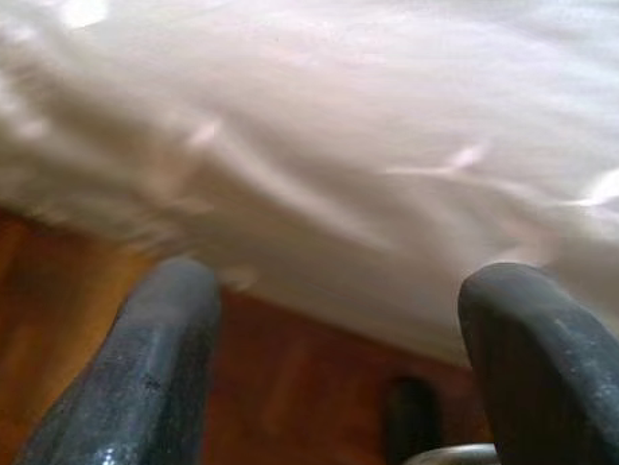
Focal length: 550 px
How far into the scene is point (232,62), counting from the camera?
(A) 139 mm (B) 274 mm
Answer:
(B)
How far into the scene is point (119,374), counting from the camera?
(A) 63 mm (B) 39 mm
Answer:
(A)
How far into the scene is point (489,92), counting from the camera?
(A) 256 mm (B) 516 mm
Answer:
(A)
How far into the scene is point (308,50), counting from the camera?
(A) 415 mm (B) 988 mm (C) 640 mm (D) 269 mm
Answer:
(D)
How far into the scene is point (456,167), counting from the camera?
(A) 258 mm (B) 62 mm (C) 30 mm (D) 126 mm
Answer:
(A)
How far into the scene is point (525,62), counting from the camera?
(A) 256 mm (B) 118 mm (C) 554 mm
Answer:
(A)
